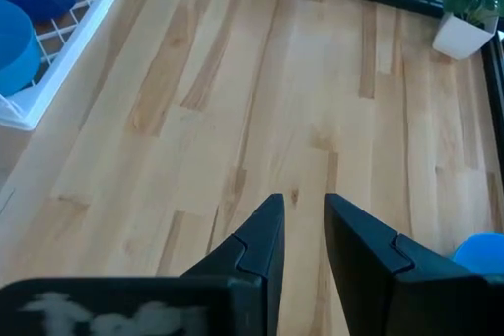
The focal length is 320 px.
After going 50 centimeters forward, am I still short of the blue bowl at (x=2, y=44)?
No.
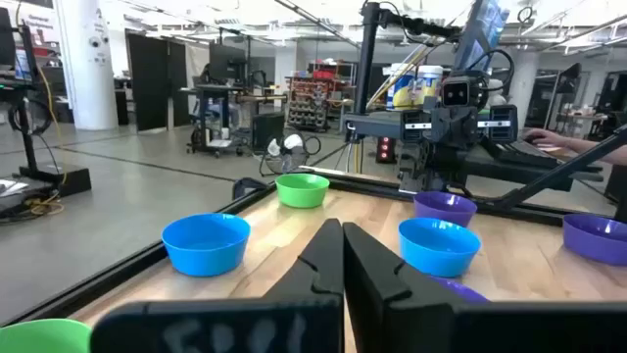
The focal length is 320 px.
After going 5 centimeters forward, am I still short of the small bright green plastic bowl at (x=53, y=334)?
Yes.
